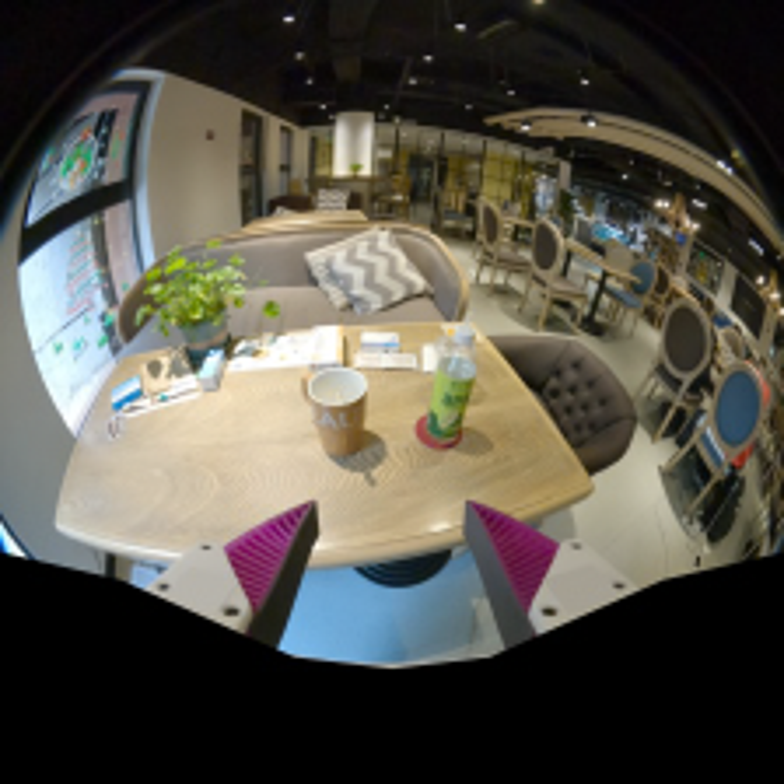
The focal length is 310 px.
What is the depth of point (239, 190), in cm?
269.0
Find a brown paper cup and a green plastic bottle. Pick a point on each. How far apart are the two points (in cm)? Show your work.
Brown paper cup: pixel (337, 411), depth ≈ 42.7 cm
Green plastic bottle: pixel (453, 383), depth ≈ 45.1 cm
Difference across the image ≈ 17.3 cm
Depth difference = 45.1 - 42.7 = 2.4 cm
Straight-line distance = √(difference across the image² + depth difference²) = √(17.3² + 2.4²) = 17.5 cm
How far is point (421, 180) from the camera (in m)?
5.184
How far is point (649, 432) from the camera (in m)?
1.562
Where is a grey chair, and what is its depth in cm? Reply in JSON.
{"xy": [568, 393], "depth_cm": 96.5}
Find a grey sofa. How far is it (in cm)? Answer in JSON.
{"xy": [285, 260], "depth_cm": 149.4}
